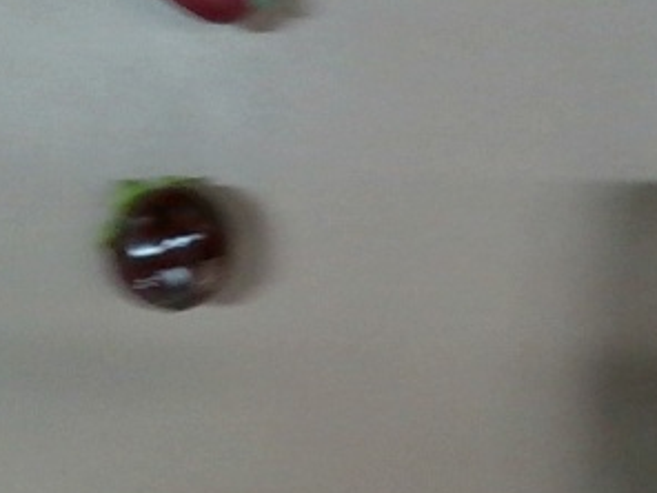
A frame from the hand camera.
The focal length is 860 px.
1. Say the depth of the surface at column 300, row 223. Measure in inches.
Depth: 17.6 inches.
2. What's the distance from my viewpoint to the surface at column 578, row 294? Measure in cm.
42.8 centimeters.
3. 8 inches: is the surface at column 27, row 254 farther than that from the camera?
yes
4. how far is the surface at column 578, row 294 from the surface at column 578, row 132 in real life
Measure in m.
It comes to 0.081 meters.
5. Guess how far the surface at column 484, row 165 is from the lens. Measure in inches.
Maybe 16.8 inches.
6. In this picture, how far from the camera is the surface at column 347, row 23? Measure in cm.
I'd estimate 42.7 centimeters.
